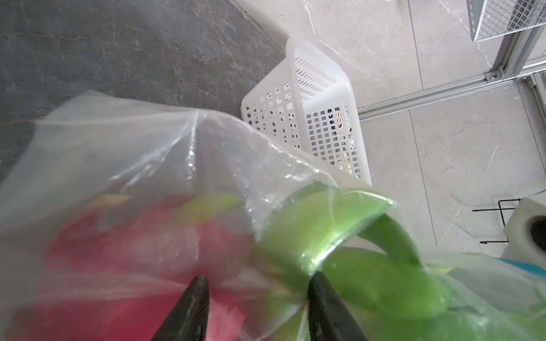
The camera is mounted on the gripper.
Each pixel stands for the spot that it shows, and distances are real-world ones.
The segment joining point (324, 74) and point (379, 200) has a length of 29.0 cm.
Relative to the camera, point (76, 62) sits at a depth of 17.1 cm.
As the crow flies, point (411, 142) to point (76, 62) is 89.2 cm.
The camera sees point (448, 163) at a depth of 76.7 cm.
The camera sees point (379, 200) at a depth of 10.6 cm.
